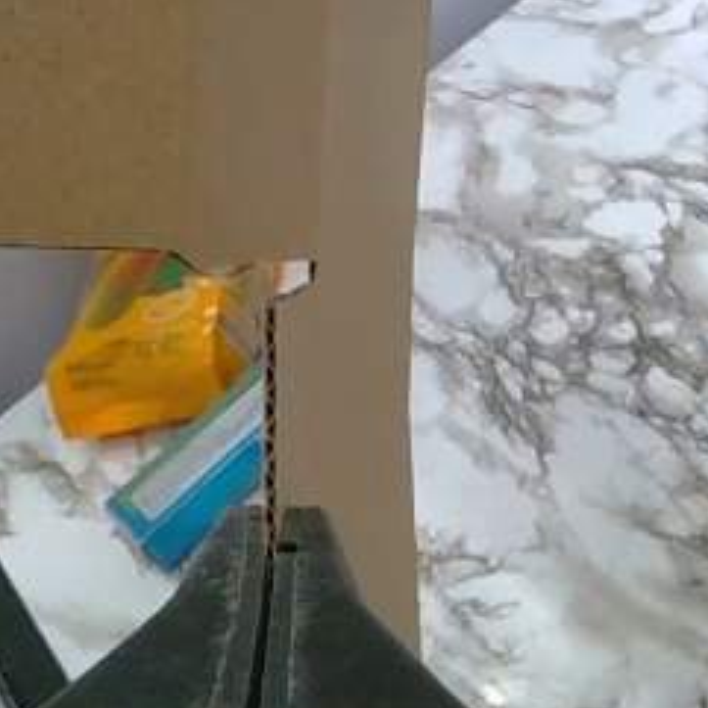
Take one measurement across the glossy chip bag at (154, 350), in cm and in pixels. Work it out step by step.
True size: about 12.5 cm
Edge pixels: (67, 338), (247, 363)
Size in pixels = sqrt((247 - 67)^2 + (363 - 338)^2) = 182 px
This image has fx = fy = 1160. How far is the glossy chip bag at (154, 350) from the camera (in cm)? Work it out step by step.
Depth = focal length * true size / size in pixels = 1160 * 12.5 / 182 = 79.7 cm
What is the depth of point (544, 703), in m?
0.564
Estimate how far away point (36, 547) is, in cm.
77.2
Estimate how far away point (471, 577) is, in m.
0.626
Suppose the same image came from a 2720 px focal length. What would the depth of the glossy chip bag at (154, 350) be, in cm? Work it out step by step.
Depth = focal length * true size / size in pixels = 2720 * 12.5 / 182 = 186.8 cm
